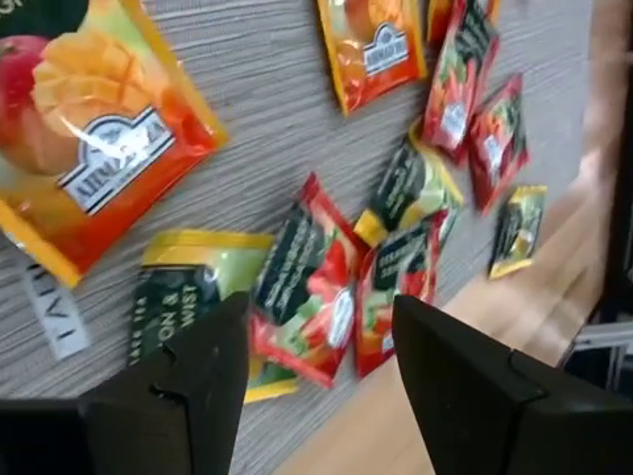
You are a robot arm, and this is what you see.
Prompt: Approach-axis distance from fingertips to the red sachet @ 309,285, please. (Unit: millimeters)
Response: 58 millimetres.

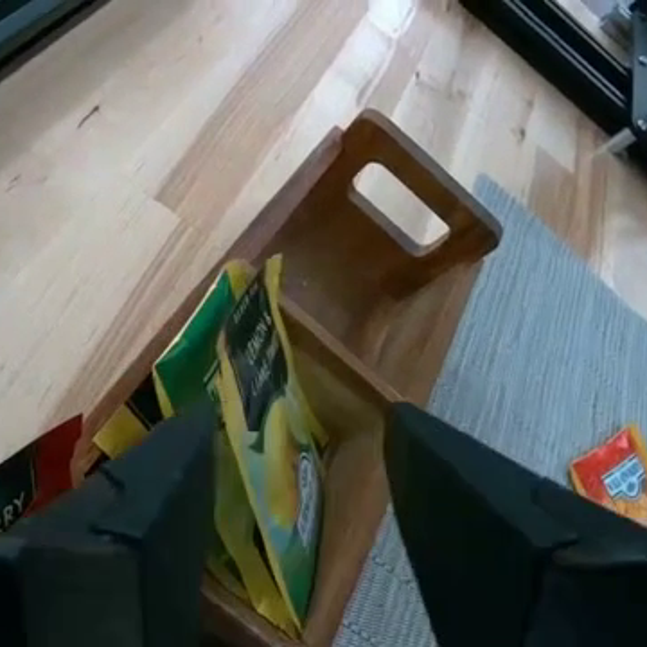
Prompt: Approach-axis distance from fingertips to the yellow-green lemon-and-lime tea sachet @ 266,423, please. (Unit: millimeters)
Response: 28 millimetres.

